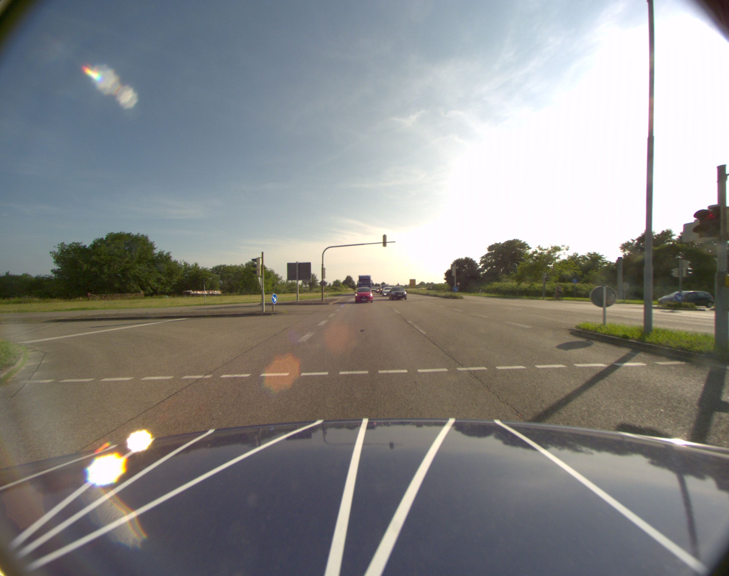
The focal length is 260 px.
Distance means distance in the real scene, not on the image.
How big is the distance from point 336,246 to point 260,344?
17.9 m

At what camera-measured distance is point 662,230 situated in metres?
54.4

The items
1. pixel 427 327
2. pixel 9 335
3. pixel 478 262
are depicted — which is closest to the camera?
pixel 427 327

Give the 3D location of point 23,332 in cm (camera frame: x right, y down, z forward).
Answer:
(-1605, 193, 1201)

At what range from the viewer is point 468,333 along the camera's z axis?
8.61 meters

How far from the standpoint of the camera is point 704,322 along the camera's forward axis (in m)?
10.6

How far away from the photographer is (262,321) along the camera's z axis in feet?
43.1

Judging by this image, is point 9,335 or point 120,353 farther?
point 9,335

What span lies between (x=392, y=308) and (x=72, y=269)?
68.5 meters

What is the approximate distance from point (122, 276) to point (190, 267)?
23643 millimetres

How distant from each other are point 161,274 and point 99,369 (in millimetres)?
70984

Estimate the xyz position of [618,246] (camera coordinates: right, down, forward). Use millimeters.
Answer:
(57241, -10017, 57960)

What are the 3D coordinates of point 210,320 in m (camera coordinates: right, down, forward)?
(-8.77, 1.66, 14.41)

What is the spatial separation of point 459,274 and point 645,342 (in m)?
74.2

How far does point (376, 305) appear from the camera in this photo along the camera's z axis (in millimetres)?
21436

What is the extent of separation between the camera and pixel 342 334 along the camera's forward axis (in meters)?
9.03

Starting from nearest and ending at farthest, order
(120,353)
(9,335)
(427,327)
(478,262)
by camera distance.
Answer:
(120,353) < (427,327) < (9,335) < (478,262)

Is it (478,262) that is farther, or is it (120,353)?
(478,262)

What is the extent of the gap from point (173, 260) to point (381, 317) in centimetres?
7518

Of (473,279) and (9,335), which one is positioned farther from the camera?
(473,279)

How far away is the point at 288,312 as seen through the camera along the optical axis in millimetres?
17462

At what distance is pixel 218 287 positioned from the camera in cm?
7380

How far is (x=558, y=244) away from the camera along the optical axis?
136 feet
